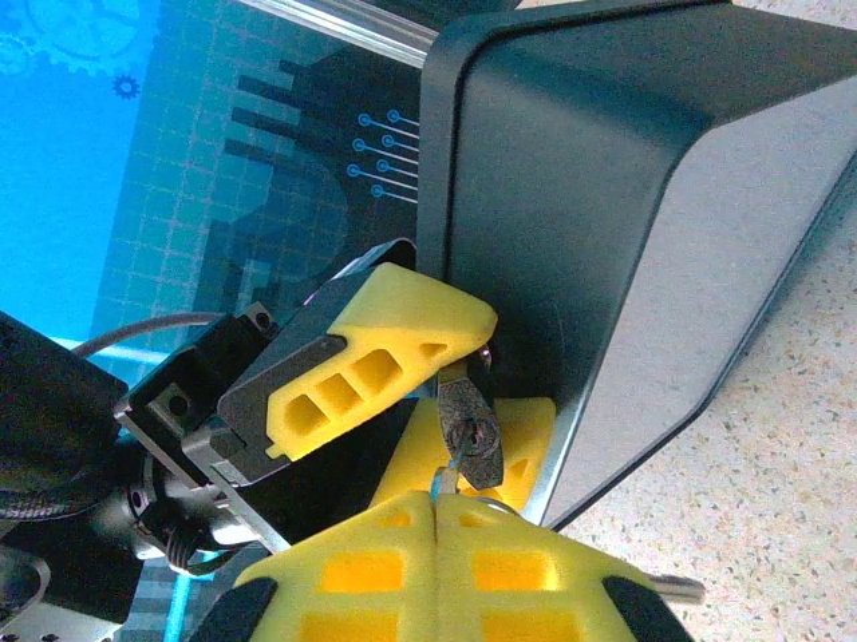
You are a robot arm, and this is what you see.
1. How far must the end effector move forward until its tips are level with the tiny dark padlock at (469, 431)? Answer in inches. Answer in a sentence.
Along the tool axis, the tiny dark padlock at (469, 431) sits beyond the tool tip by 1.3in.
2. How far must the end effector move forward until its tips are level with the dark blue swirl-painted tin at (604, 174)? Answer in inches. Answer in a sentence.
Along the tool axis, the dark blue swirl-painted tin at (604, 174) sits beyond the tool tip by 1.6in.
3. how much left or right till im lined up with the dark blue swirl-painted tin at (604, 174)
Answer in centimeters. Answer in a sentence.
The side-to-side move that centers the gripper on the dark blue swirl-painted tin at (604, 174) is 3.4cm right.
